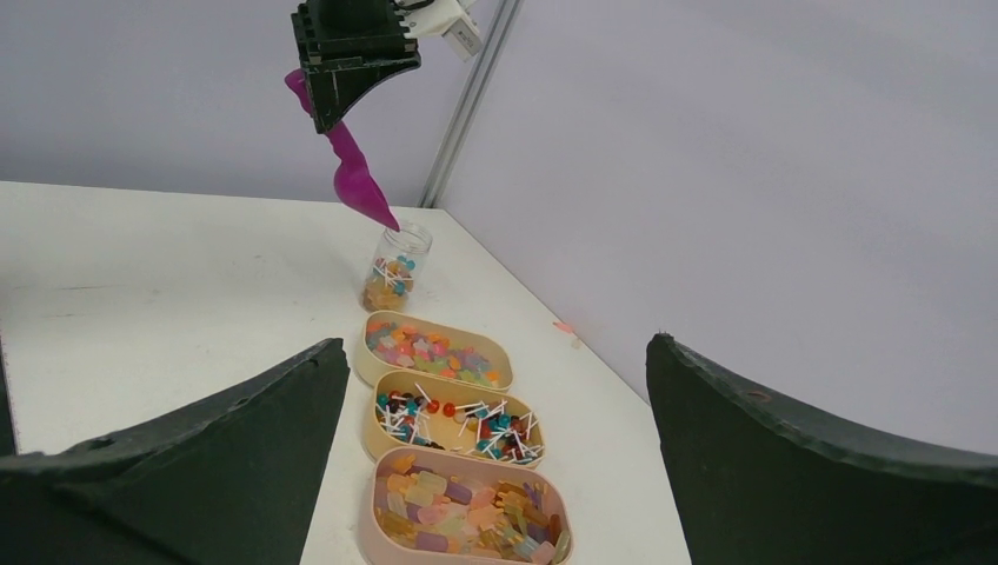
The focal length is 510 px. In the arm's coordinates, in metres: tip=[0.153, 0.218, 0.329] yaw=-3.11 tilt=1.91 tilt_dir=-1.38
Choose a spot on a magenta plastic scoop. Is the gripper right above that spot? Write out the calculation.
Magenta plastic scoop: at (358, 191)
Spot straight below the gripper: below the image
Offset right in the image ~ -0.102 m
Offset up in the image ~ 0.407 m
Image right, in the arm's axes = (cos(yaw), sin(yaw)) = (cos(-3.11), sin(-3.11)) = (-1.000, -0.032)
Image up, in the arm's axes = (-sin(yaw), cos(yaw)) = (0.032, -1.000)
Move = offset right * image right + offset up * image up = -0.102 * (-1.000, -0.032) + 0.407 * (0.032, -1.000) = (0.115, -0.404) m
Target = tip + move = (0.153, 0.218) + (0.115, -0.404) = (0.268, -0.186) m
Distance to move = sqrt(0.115**2 + (-0.404)**2) = 0.420 m
Lined up (within 0.02 m)? 0.420 >= 0.02, so no
